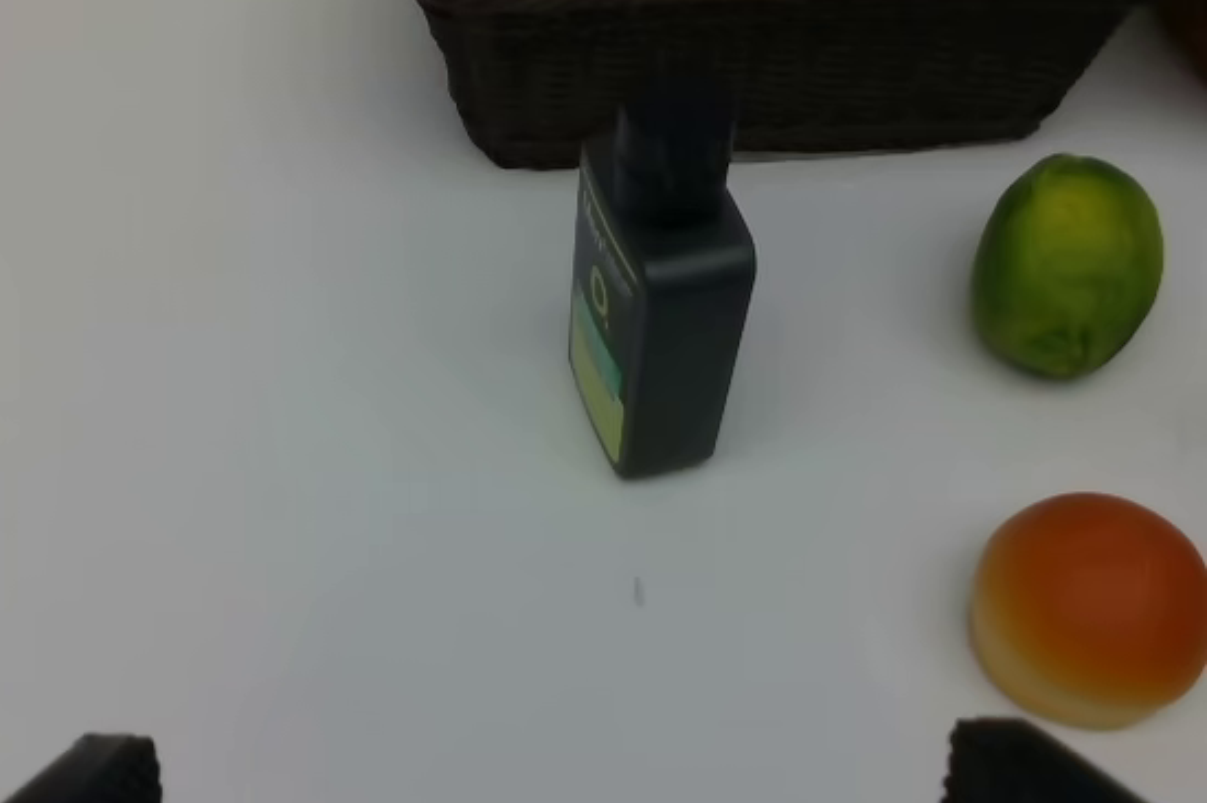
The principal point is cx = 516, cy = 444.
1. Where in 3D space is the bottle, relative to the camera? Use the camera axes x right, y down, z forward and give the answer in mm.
[39, -53, 352]
